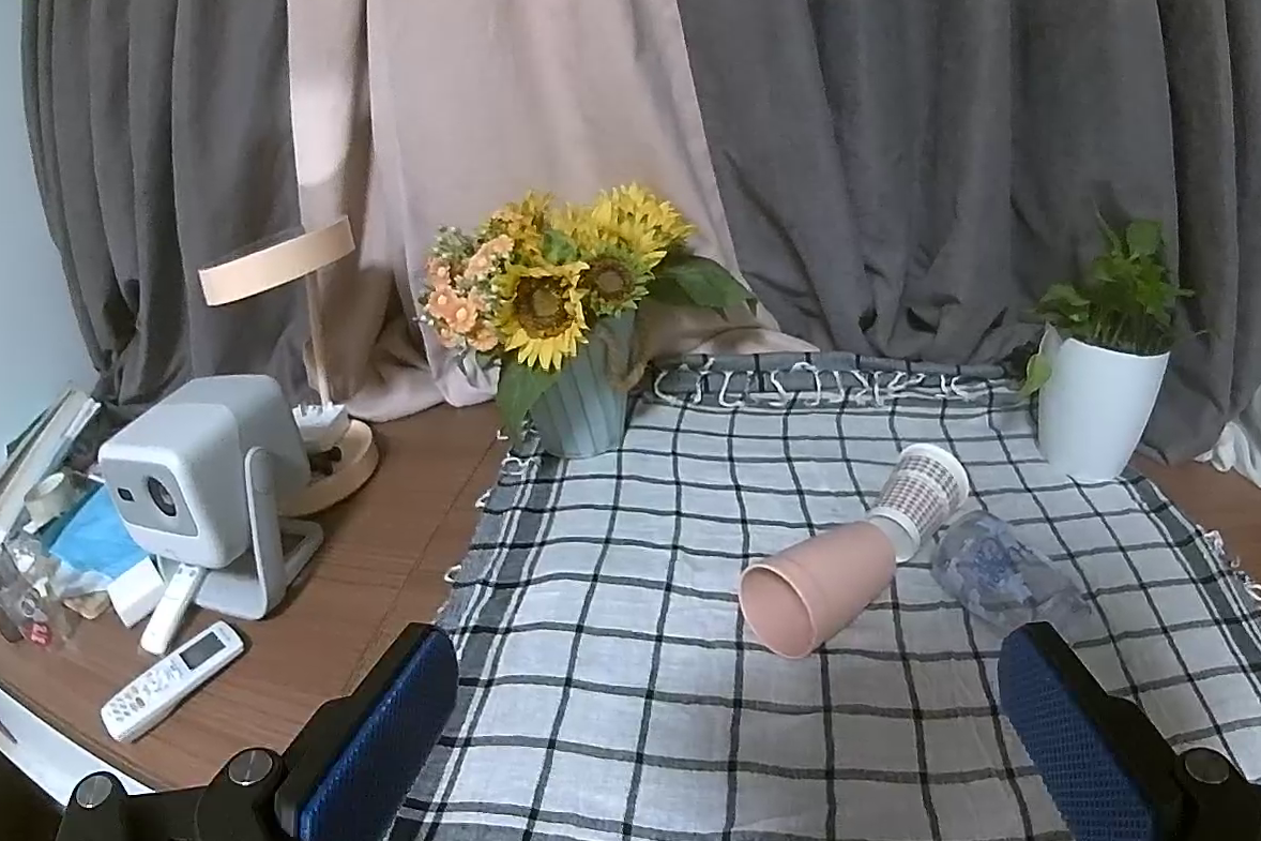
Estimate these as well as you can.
Not the length, the width: how wide is the pink cup seen at (x=809, y=591)? Roughly is fine. Don't use digits.
Answer: Seven centimetres.
